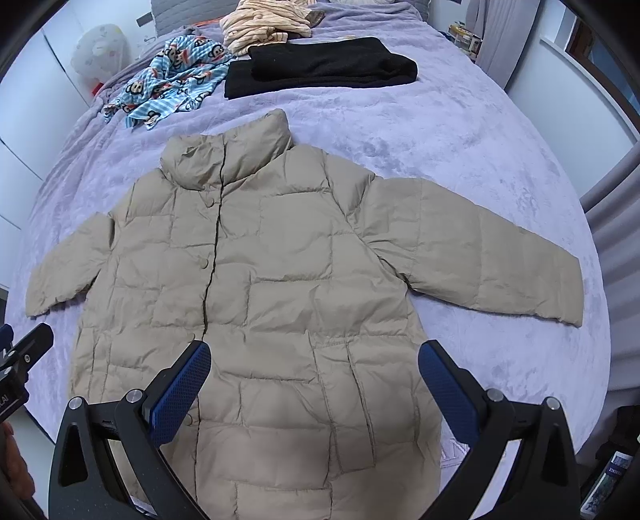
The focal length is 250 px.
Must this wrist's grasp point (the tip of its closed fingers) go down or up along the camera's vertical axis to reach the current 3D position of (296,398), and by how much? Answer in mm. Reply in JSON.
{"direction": "down", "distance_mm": 99}

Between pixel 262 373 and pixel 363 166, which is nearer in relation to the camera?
pixel 262 373

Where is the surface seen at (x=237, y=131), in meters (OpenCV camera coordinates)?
(-0.124, -0.238, 0.357)

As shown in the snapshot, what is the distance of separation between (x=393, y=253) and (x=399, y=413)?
187mm

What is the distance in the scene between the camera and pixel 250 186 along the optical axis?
1.146 feet

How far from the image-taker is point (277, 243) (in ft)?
1.035

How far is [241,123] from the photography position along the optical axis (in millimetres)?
431

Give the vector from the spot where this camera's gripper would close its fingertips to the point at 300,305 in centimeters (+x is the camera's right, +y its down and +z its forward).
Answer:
(-1.4, 0.0, 15.6)

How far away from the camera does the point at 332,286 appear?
28.5cm

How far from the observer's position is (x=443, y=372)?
0.266ft

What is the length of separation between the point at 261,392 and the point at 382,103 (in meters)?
0.561

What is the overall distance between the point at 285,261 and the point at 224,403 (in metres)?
0.187

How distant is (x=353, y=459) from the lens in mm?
213

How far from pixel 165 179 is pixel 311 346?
1.218ft

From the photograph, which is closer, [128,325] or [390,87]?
[128,325]

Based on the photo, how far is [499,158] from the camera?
14.08 inches

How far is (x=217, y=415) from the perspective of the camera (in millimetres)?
241

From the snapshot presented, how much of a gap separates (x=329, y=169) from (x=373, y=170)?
7.8cm

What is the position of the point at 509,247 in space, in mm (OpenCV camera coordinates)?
(303, -41, 290)

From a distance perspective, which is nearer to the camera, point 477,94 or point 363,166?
point 363,166

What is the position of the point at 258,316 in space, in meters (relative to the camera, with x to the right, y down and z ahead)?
(-0.062, 0.050, 0.288)

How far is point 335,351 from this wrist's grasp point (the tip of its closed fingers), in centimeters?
15.1

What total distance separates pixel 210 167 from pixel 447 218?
36.0cm

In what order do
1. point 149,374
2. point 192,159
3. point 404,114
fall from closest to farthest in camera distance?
point 149,374
point 192,159
point 404,114

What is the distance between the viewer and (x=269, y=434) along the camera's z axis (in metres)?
0.229

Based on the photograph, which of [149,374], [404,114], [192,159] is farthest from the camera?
[404,114]

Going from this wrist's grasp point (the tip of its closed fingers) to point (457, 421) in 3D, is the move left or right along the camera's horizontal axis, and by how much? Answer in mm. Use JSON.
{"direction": "right", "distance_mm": 50}
